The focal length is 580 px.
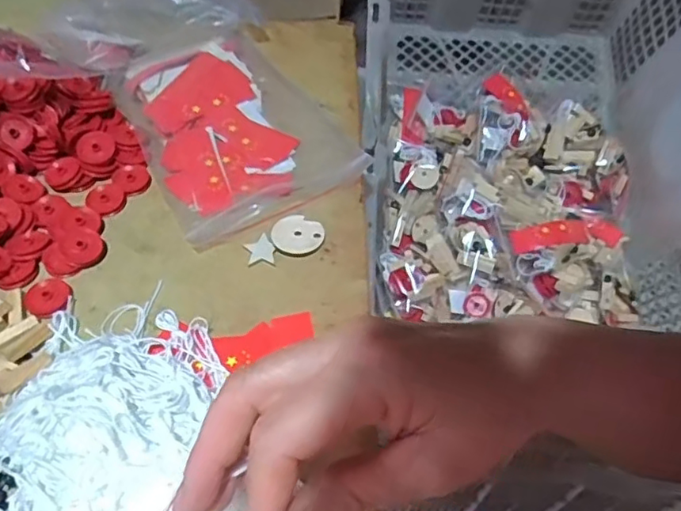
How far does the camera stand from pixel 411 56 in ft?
2.40

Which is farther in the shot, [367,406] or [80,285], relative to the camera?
[80,285]

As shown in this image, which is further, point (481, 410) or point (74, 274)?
point (74, 274)

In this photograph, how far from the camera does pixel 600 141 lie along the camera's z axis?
0.67 meters

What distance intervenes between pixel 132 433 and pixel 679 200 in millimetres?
584

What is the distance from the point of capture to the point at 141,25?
0.55 m

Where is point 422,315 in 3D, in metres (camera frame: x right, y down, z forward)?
(0.089, 0.065, 0.626)

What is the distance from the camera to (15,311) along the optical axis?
1.262 feet

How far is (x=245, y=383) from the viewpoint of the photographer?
213 millimetres

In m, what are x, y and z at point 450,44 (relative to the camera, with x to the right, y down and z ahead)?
(0.142, -0.272, 0.738)

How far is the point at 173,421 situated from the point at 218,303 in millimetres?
101

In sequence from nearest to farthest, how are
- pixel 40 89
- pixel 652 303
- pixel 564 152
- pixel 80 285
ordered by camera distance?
pixel 80 285
pixel 40 89
pixel 652 303
pixel 564 152

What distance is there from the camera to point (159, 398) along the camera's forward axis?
0.33 meters

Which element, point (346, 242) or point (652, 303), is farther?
point (652, 303)

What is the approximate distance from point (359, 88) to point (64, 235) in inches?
11.19

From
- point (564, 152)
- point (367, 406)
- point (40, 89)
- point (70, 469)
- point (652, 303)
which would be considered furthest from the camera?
point (564, 152)

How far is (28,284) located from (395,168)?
1.375ft

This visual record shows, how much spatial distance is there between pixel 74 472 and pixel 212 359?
102 millimetres

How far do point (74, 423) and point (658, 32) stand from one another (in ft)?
2.21

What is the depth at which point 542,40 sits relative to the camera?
732 mm

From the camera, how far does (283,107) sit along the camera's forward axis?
1.701 ft

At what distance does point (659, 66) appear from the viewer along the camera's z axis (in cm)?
63.6

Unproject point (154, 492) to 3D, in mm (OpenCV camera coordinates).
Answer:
(-95, 121, 296)
